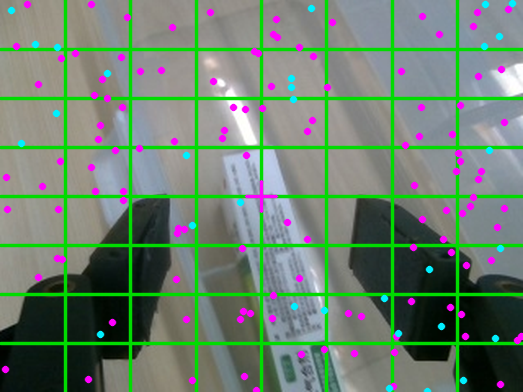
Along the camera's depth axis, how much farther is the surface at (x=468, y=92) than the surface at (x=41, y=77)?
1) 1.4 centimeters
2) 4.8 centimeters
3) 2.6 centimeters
2
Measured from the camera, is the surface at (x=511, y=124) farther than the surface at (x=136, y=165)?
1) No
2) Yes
2
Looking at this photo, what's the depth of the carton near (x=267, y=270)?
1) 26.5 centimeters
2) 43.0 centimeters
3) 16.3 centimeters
3
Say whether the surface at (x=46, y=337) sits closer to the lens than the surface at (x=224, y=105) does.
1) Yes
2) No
1
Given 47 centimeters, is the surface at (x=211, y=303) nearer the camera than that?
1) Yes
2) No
1
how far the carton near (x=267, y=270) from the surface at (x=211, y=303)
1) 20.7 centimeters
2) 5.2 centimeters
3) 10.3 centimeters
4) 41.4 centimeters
3
